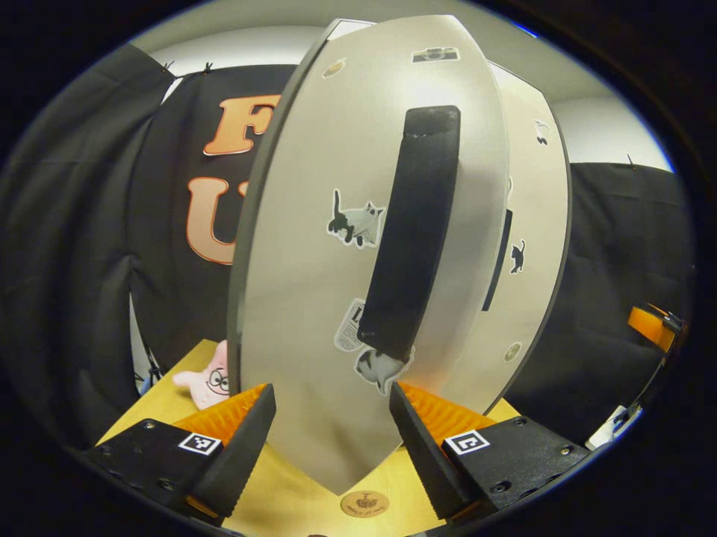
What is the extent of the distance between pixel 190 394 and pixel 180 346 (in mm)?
434

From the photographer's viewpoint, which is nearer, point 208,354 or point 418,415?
point 418,415

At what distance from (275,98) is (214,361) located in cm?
96.2

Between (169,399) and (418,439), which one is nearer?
(418,439)

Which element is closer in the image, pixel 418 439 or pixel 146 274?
pixel 418 439

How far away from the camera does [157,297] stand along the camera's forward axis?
66.3cm

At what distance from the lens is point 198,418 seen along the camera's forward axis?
7.4 centimetres

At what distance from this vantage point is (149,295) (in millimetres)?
642

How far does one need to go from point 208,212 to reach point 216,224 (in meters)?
0.056

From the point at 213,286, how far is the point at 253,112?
72.6 cm

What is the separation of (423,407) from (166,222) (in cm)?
92.8

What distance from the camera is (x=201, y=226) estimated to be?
0.654 metres

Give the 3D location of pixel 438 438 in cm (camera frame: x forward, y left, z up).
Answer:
(7.4, -3.8, -8.3)

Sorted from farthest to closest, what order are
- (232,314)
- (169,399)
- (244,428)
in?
1. (169,399)
2. (232,314)
3. (244,428)

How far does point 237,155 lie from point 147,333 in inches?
33.54

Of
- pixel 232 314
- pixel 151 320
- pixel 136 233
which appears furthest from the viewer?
pixel 151 320

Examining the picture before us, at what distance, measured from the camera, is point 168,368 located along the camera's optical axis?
2.326 ft

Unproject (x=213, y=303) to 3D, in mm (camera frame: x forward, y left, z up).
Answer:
(722, 506, -142)

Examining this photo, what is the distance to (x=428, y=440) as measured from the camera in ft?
0.241

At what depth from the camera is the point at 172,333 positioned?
71.0cm

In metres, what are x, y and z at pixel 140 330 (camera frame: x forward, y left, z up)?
(0.617, 0.848, -0.281)

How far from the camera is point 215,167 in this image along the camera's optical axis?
2.042 ft

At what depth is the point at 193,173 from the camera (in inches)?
24.15
